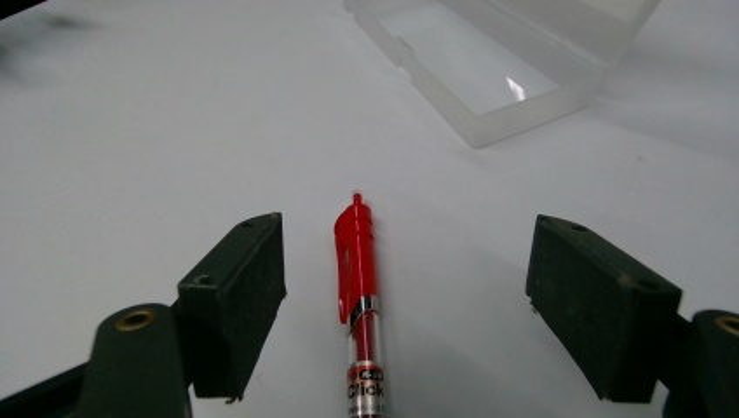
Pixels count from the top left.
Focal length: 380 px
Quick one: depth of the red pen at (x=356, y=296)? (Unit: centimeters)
approximately 13.3 centimeters
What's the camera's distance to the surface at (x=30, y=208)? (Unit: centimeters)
approximately 20.7 centimeters
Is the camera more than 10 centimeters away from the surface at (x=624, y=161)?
yes
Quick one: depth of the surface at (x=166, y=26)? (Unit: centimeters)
approximately 35.3 centimeters
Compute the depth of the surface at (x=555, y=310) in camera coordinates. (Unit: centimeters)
approximately 8.6 centimeters
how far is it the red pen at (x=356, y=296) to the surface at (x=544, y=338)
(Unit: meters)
approximately 0.064 meters
